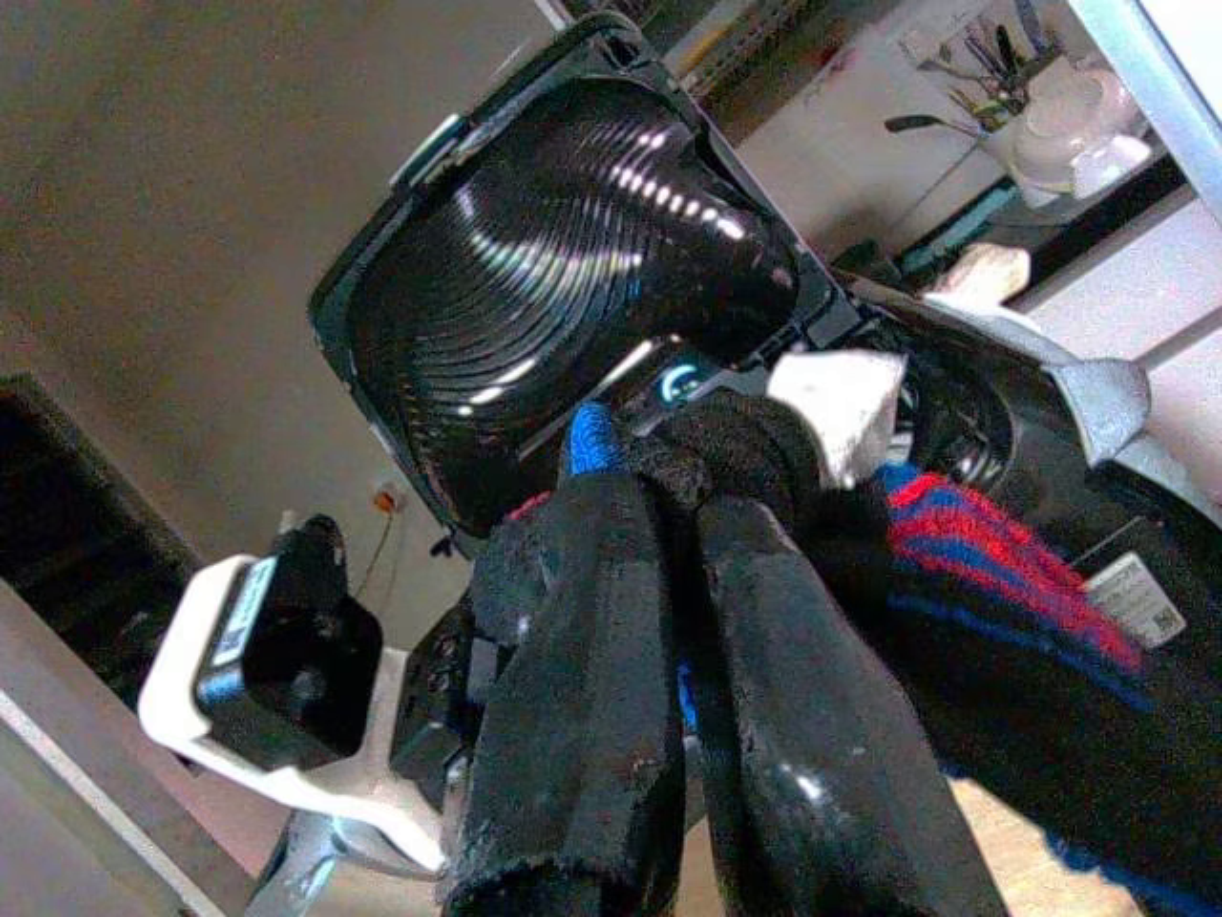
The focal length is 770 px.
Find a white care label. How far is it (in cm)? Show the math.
Pixel: (1121, 591)
Edges: (1107, 568), (1161, 642)
Apparent size = √((1161 − 1107)² + (642 − 568)²) = 92 px
Real size ≈ 4.1 cm
Distance from the camera = focal length × real size ÷ apparent size = 770 × 4.1 ÷ 92 = 34.3 cm
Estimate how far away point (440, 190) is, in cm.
76.9
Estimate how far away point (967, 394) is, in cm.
44.5
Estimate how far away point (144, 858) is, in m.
0.51
